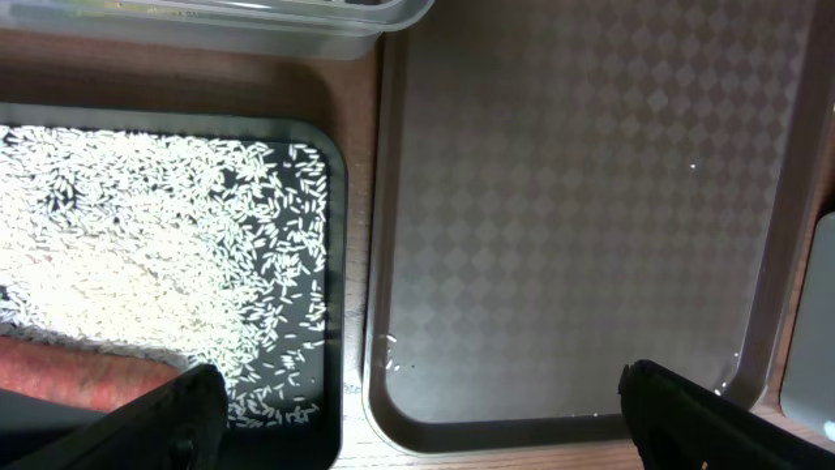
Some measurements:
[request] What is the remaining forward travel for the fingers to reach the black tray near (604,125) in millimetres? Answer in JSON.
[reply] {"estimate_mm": 196}
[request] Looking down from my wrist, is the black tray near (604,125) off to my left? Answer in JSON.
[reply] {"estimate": false}
